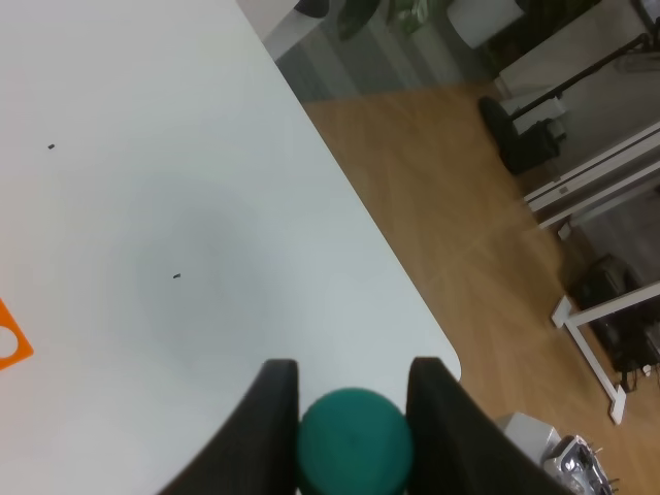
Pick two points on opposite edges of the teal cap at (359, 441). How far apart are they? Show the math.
Physical size ≈ 1.9 cm
Opposite edges: (297, 441), (410, 441)
Apparent size = 410 - 297 = 113 px
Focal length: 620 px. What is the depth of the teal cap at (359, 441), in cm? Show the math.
Depth = focal length × physical size / apparent size = 620 × 1.9 / 113 = 10.4 cm
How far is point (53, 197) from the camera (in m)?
0.412
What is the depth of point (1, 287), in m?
0.359
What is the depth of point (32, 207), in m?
0.398
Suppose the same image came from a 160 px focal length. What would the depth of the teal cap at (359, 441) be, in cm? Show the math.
Depth = focal length × physical size / apparent size = 160 × 1.9 / 113 = 2.7 cm
